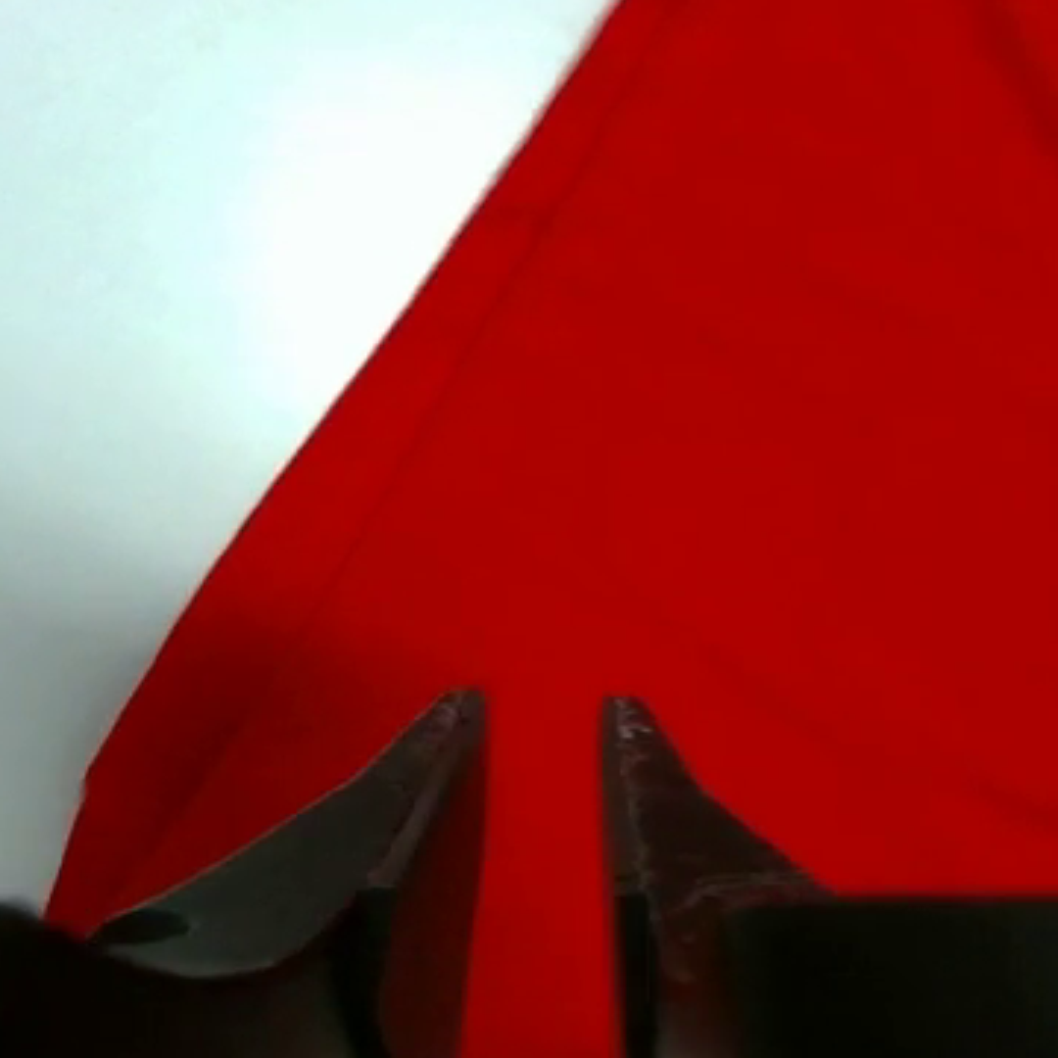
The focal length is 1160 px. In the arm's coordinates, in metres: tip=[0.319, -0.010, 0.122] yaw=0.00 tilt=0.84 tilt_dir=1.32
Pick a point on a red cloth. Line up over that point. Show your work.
Red cloth: pixel (971, 371)
Spot straight below the gripper: (538, 719)
Gap right in the image ≈ 0.127 m
Gap up in the image ≈ 0.058 m
Image right, in the arm's axes = (cos(yaw), sin(yaw)) = (cos(0.00), sin(0.00)) = (1.000, 0.000)
Image up, in the arm's axes = (-sin(yaw), cos(yaw)) = (0.000, 1.000)
Move = gap right × image right + gap up × image up = 0.127 × (1.000, 0.000) + 0.058 × (0.000, 1.000) = (0.127, 0.058) m
New position = tip + move = (0.319, -0.010) + (0.127, 0.058) = (0.446, 0.048) m
Length of the move = √(0.127² + 0.058²) = 0.140 m
Lined up before the move (within 0.02 m)? 0.140 ≥ 0.02, so no
